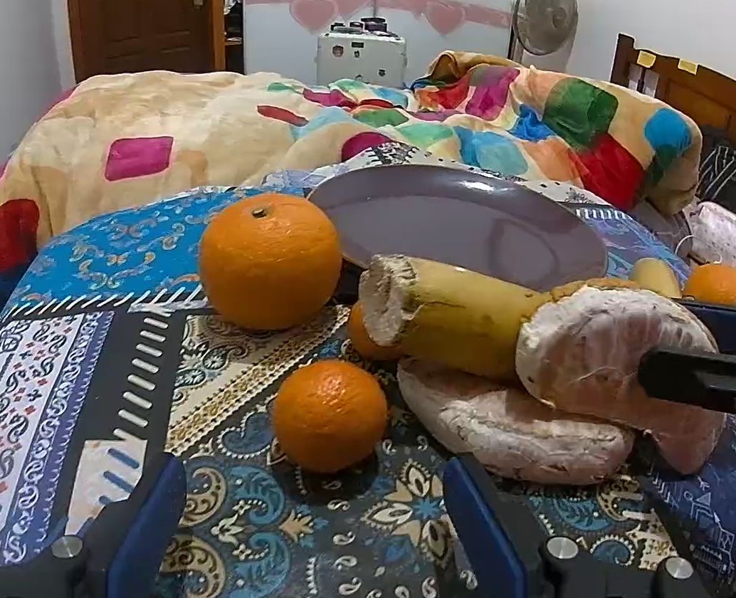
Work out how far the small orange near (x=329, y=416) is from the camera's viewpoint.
~12.4cm
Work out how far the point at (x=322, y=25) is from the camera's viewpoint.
~178.0cm
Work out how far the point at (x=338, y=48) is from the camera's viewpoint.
~156.9cm
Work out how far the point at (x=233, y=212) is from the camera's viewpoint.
~18.5cm
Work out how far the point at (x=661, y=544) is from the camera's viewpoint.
~11.2cm
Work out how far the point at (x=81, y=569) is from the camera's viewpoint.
~5.5cm
